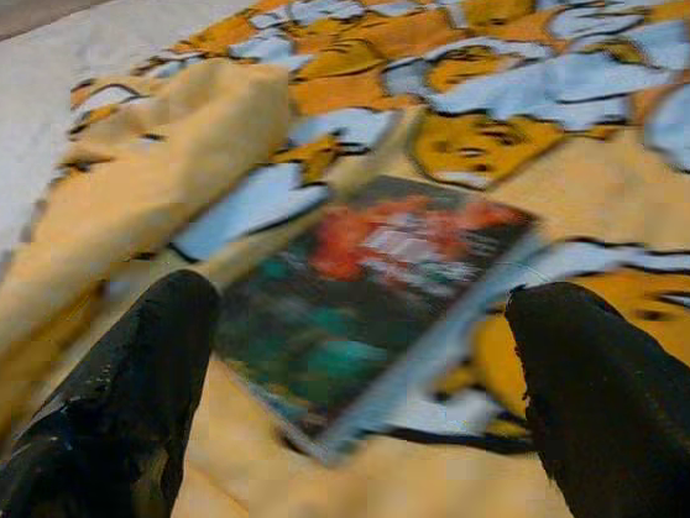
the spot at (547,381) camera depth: 9.0 cm.
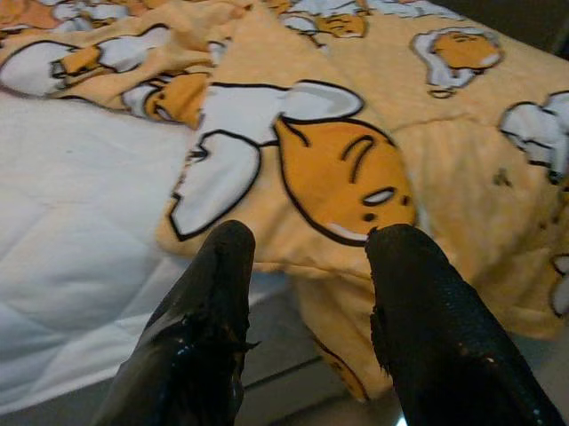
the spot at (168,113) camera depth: 41.8 cm.
